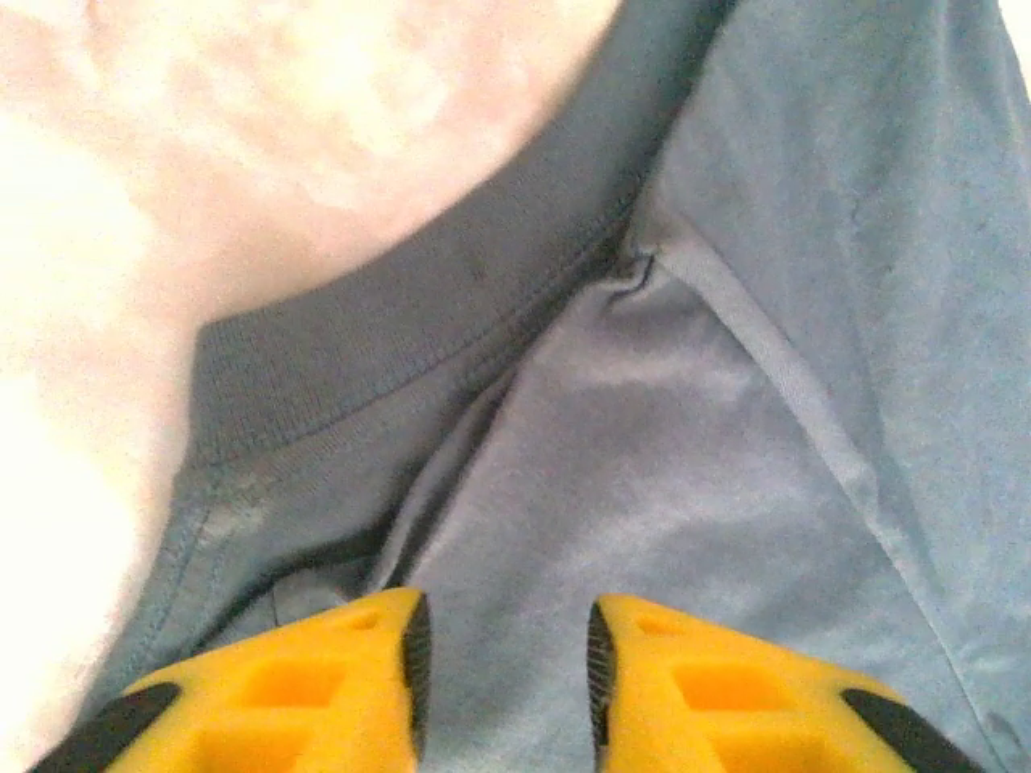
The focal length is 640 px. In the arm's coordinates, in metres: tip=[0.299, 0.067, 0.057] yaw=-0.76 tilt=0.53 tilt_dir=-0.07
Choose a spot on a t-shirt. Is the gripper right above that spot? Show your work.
T-shirt: pixel (774, 371)
Going straight down, the gripper lands at: (439, 545)
Offset right in the image ≈ 0.078 m
Offset up in the image ≈ 0.031 m
Image right, in the arm's axes = (cos(yaw), sin(yaw)) = (cos(-0.76), sin(-0.76)) = (0.725, -0.689)
Image up, in the arm's axes = (-sin(yaw), cos(yaw)) = (0.689, 0.725)
Move = offset right × image right + offset up × image up = 0.078 × (0.725, -0.689) + 0.031 × (0.689, 0.725) = (0.078, -0.031) m
Target = tip + move = (0.299, 0.067) + (0.078, -0.031) = (0.377, 0.036) m
Distance to move = √(0.078² + (-0.031)²) = 0.084 m
Lined up (within 0.02 m)? 0.084 ≥ 0.02, so no
